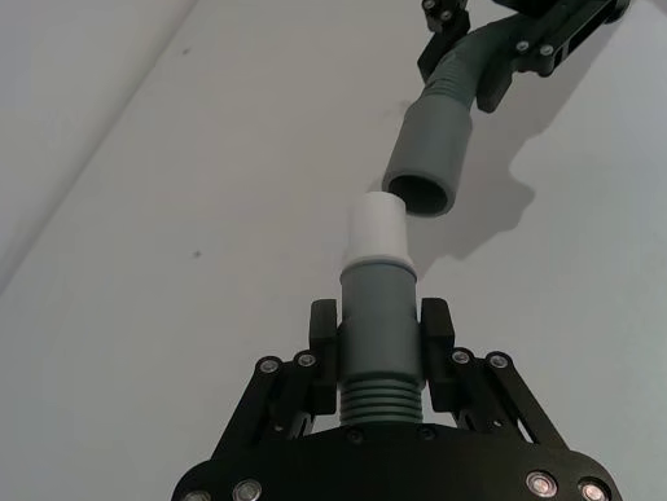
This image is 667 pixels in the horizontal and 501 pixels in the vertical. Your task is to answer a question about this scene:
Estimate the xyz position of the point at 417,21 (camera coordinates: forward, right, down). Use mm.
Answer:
(457, 76, -207)

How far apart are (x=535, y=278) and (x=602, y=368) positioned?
0.056 m

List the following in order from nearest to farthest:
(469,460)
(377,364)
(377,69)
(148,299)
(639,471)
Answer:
(469,460) → (377,364) → (639,471) → (148,299) → (377,69)

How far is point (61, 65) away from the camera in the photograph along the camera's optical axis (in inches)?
17.56

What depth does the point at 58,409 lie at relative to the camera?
0.267m

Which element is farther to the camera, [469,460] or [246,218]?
[246,218]

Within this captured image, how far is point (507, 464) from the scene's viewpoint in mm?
93

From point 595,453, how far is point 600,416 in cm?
1.7

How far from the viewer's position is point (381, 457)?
98 millimetres

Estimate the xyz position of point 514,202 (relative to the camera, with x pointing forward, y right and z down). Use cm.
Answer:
(29.6, 10.7, -2.8)

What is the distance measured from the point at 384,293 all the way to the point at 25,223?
355mm

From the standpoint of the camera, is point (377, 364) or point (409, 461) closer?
point (409, 461)

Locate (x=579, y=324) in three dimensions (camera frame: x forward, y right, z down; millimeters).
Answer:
(240, 120, 36)

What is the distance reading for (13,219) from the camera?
0.392m

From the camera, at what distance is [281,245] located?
1.022ft

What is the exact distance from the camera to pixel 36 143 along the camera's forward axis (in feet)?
1.391

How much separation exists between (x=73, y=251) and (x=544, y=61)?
305mm

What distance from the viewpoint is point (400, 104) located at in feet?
1.245

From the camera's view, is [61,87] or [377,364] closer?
[377,364]

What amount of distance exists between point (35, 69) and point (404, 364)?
428 mm

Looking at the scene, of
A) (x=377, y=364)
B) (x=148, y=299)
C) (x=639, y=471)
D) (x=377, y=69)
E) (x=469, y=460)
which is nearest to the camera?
(x=469, y=460)

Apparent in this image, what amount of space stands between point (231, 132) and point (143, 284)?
0.475ft

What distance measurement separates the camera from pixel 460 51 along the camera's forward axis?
20.1cm
